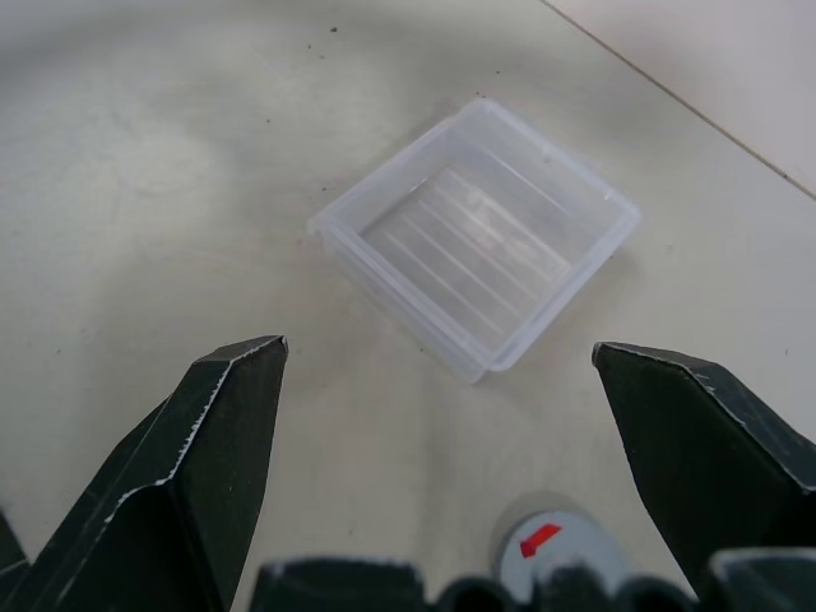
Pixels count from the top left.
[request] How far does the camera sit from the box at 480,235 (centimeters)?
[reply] 24.7
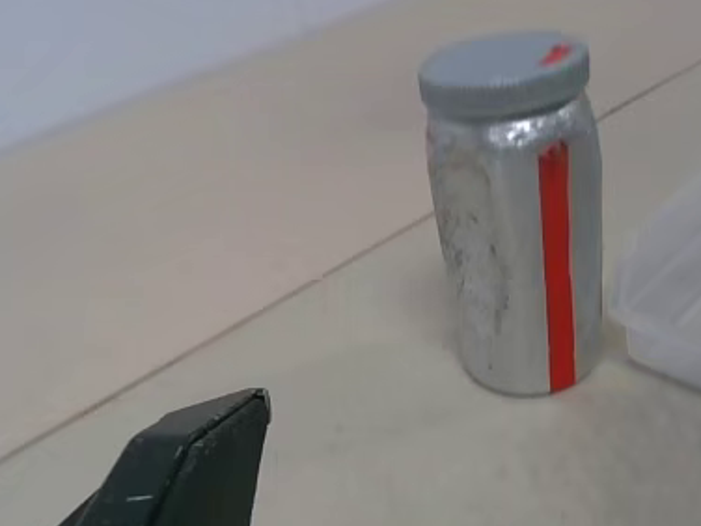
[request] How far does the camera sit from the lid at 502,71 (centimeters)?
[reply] 19.4
